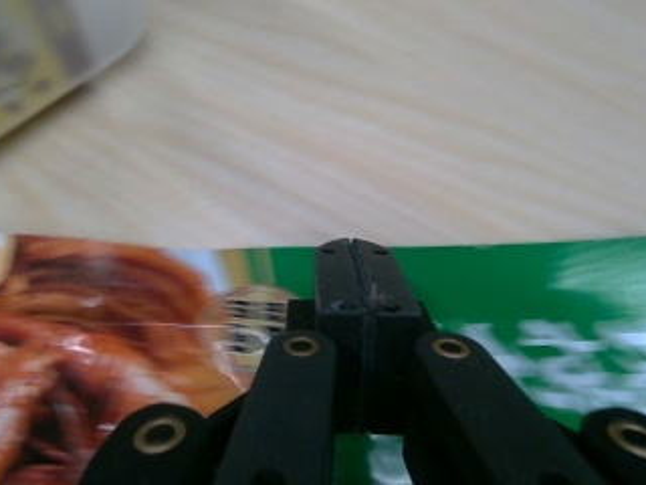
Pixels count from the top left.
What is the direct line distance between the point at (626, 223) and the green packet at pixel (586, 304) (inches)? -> About 1.5 in.
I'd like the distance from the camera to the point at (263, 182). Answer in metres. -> About 0.136 m.
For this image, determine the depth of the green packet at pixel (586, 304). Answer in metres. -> About 0.129 m.
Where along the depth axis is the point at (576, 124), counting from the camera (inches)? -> About 6.6 in.
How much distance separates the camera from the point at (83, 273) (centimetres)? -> About 11.4 cm.
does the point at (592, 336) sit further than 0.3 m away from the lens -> No.
